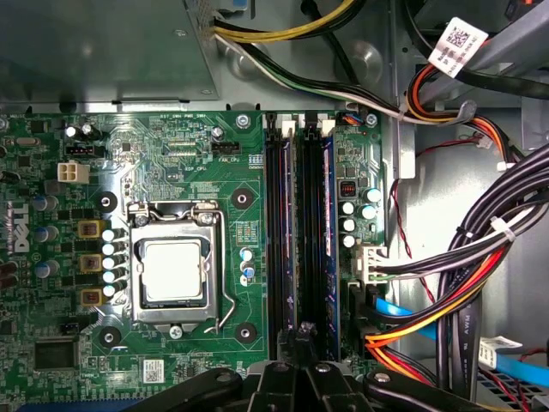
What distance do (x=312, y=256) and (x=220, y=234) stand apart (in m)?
0.052

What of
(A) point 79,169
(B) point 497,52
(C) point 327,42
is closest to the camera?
(B) point 497,52

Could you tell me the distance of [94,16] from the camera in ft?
0.366

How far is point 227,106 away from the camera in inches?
7.88

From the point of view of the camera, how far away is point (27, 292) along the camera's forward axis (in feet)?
0.607

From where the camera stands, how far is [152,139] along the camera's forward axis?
18.9 centimetres

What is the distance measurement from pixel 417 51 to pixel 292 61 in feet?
0.245

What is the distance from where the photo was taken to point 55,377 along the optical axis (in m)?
0.185

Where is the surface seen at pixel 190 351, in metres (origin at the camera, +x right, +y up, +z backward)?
(-0.046, -0.079, -0.189)

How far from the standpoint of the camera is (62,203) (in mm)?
186

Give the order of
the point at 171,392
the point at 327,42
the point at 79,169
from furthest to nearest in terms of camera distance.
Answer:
the point at 327,42, the point at 79,169, the point at 171,392

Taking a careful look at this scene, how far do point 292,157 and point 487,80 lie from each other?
9.2 centimetres

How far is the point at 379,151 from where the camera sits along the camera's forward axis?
0.638 ft

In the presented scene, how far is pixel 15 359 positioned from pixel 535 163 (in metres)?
0.273

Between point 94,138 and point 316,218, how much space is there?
0.129m

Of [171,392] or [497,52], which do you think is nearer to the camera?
[171,392]

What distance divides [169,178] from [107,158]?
1.42 inches

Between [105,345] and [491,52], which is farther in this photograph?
[105,345]

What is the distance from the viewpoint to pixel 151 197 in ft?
0.618

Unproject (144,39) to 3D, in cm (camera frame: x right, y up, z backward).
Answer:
(-4.9, 6.5, -12.8)

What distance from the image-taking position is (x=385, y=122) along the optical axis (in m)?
0.199

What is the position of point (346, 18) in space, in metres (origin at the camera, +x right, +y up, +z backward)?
(0.033, 0.089, -0.155)

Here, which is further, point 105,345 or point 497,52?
point 105,345
